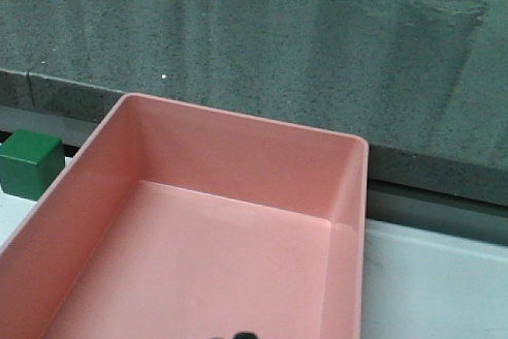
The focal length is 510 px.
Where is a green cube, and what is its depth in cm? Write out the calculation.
Pixel: (29, 159)
Edge pixels: (20, 197), (34, 132)
Apparent size = √((34 - 20)² + (197 - 132)²) = 66 px
Actual size ≈ 6.8 cm
Depth = focal length · actual size / apparent size = 510 · 6.8 / 66 = 52.5 cm
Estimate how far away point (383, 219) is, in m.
0.561
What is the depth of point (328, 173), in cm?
50.4
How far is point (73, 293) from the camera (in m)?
0.435
